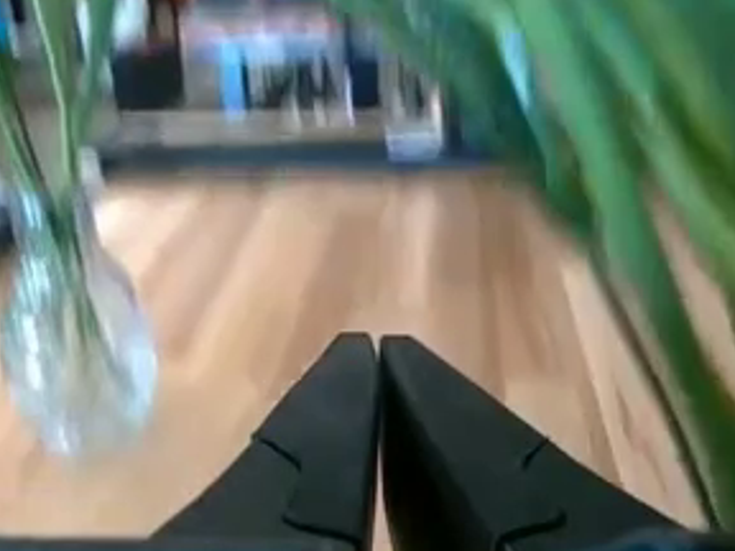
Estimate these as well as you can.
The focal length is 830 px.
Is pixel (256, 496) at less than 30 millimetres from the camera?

no

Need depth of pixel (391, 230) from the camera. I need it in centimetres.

Estimated at 63.6 centimetres.

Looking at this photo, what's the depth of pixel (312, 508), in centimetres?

Maybe 6.3 centimetres.

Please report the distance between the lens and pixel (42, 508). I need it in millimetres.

Roughly 359 millimetres from the viewpoint.

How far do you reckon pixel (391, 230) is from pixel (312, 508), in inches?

Looks like 22.7 inches.

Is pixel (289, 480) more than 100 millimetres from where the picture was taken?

no

